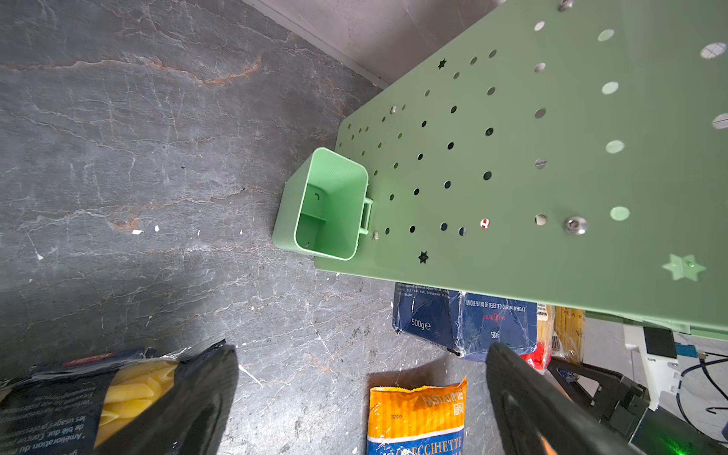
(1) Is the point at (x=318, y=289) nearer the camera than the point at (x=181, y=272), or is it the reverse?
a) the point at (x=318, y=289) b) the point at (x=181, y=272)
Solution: b) the point at (x=181, y=272)
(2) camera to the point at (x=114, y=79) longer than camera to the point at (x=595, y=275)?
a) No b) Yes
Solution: b) Yes
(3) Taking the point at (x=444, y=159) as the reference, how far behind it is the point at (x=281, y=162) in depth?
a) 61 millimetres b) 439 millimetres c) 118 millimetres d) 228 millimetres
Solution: c) 118 millimetres
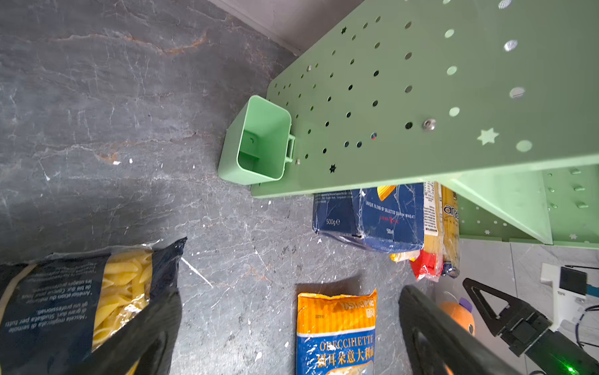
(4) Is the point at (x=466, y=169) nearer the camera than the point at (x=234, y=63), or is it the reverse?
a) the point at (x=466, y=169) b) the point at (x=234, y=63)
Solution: a) the point at (x=466, y=169)
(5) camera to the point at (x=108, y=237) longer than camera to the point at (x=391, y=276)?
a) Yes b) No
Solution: b) No
